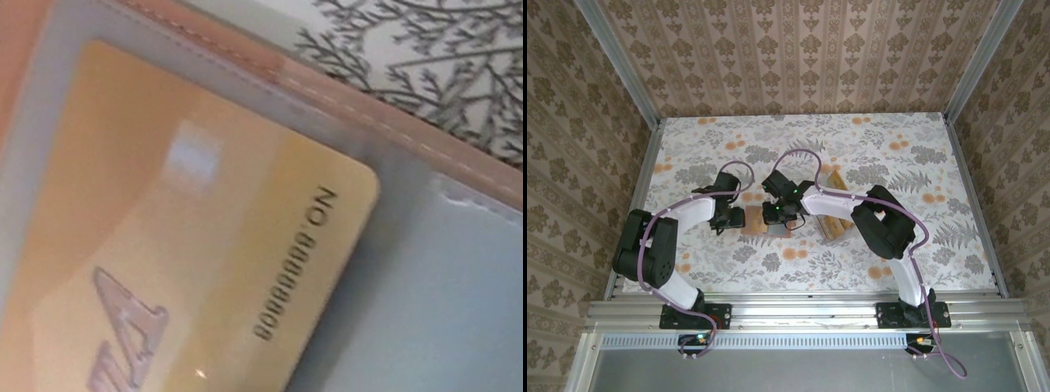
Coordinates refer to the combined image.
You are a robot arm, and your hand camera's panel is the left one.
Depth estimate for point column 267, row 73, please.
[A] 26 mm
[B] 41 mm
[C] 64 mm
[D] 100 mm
D
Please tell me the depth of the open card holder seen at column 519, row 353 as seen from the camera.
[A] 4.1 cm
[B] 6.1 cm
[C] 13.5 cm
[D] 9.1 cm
D
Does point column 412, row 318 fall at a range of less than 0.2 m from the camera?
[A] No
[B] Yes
B
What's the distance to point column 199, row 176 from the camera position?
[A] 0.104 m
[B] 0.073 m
A
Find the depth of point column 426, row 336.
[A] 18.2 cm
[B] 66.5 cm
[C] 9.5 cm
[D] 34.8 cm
C
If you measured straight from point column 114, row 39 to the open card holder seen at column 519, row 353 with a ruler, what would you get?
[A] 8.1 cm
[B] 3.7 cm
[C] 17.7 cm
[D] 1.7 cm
A
